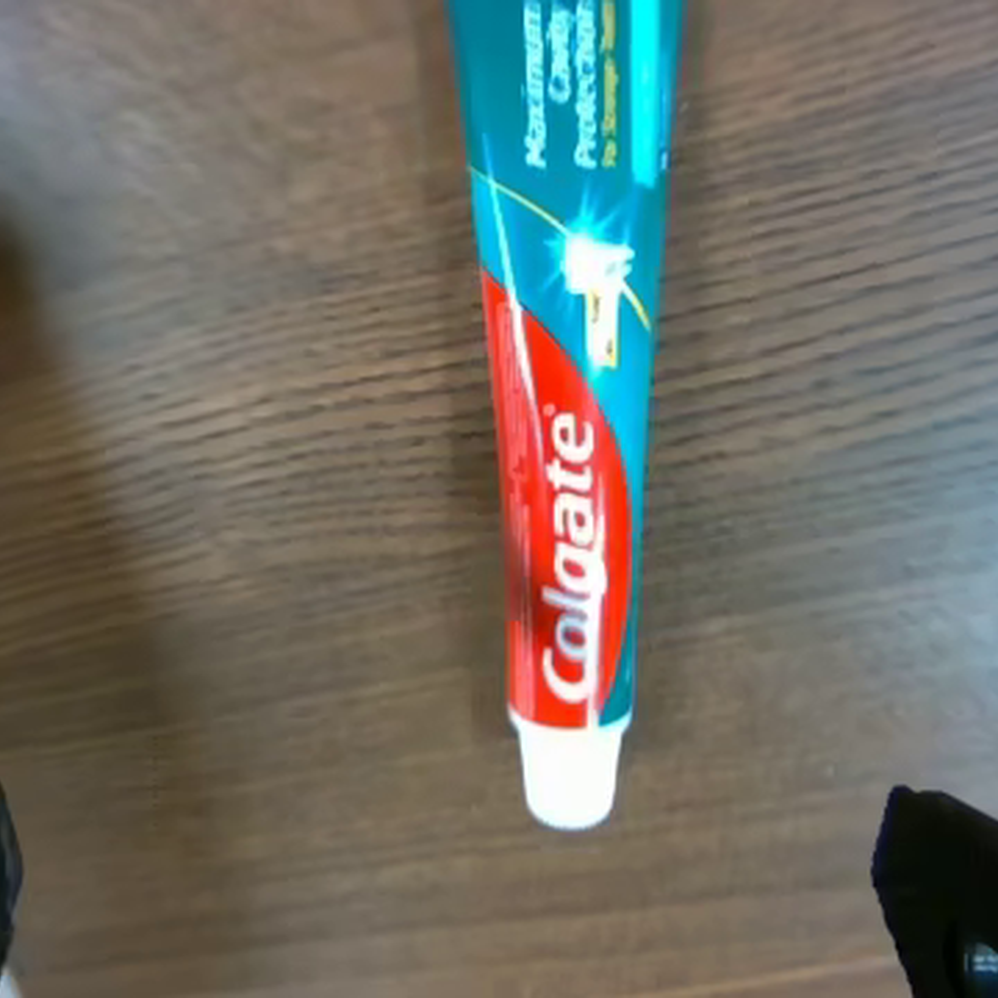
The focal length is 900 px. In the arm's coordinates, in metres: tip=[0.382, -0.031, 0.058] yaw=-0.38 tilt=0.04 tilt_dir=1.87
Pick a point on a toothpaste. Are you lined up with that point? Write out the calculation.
Toothpaste: pixel (564, 417)
Going straight down, the gripper lands at: (480, 545)
Gap right in the image ≈ 0.012 m
Gap up in the image ≈ 0.030 m
Image right, in the arm's axes = (cos(yaw), sin(yaw)) = (cos(-0.38), sin(-0.38)) = (0.929, -0.371)
Image up, in the arm's axes = (-sin(yaw), cos(yaw)) = (0.371, 0.929)
Move = gap right × image right + gap up × image up = 0.012 × (0.929, -0.371) + 0.030 × (0.371, 0.929) = (0.022, 0.023) m
Goal = tip + move = (0.382, -0.031) + (0.022, 0.023) = (0.404, -0.008) m
Length of the move = √(0.022² + 0.023²) = 0.032 m
Lined up (within 0.02 m)? 0.032 ≥ 0.02, so no
